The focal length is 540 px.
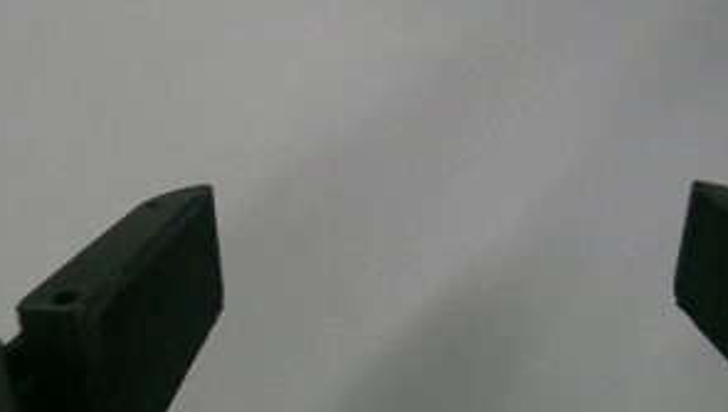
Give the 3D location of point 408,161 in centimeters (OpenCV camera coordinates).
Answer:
(1.5, -1.5, 17.4)

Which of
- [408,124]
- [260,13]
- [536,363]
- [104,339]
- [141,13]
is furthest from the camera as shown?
[141,13]

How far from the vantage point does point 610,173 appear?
6.08 inches

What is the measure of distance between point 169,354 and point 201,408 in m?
0.080

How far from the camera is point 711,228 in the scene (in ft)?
0.264

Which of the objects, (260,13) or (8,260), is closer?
(8,260)

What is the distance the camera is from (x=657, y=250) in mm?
141

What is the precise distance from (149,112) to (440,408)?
0.519 feet

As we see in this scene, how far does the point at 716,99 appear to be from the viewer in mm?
157

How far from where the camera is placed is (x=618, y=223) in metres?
0.147

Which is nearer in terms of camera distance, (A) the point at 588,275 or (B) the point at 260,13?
(A) the point at 588,275

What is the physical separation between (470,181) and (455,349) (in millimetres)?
51

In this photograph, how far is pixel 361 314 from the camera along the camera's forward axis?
153mm

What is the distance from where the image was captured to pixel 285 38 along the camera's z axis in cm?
21.7

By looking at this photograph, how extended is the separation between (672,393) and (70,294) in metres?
0.128

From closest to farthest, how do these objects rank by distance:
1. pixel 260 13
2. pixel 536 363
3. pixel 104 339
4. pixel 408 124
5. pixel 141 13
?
pixel 104 339, pixel 536 363, pixel 408 124, pixel 260 13, pixel 141 13

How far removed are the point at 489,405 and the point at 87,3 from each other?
25.9 cm

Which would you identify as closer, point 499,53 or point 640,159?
point 640,159

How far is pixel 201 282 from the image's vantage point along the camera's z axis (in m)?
0.092

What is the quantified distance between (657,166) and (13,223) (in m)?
0.223

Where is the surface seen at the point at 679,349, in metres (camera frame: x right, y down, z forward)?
(0.078, 0.035, 0.129)

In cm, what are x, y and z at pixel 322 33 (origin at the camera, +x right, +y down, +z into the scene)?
(-1.7, -7.0, 21.3)

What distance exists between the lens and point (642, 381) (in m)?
0.128
